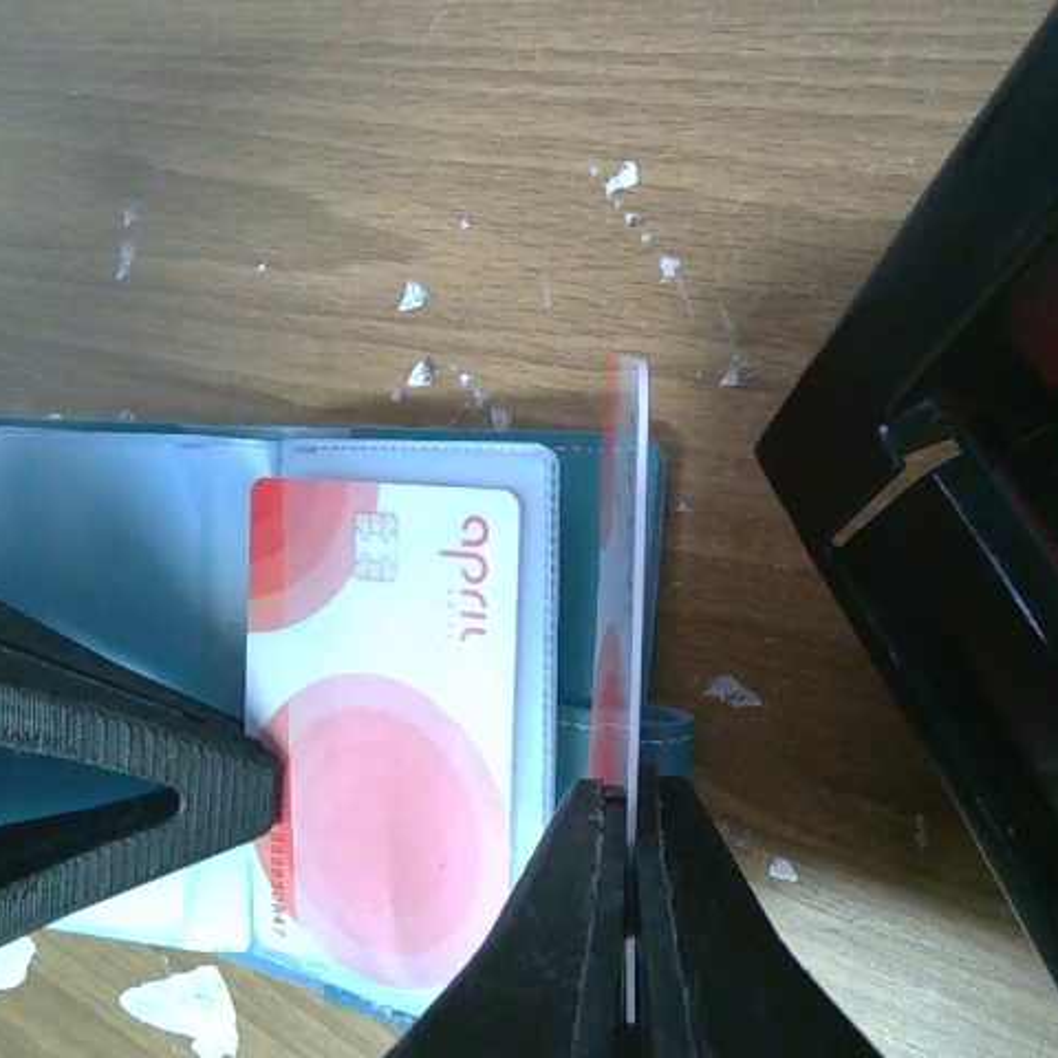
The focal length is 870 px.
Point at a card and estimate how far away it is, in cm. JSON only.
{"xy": [386, 585], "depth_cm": 13.8}
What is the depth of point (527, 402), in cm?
14.8
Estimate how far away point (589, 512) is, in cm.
13.1
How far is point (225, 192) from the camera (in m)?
0.183
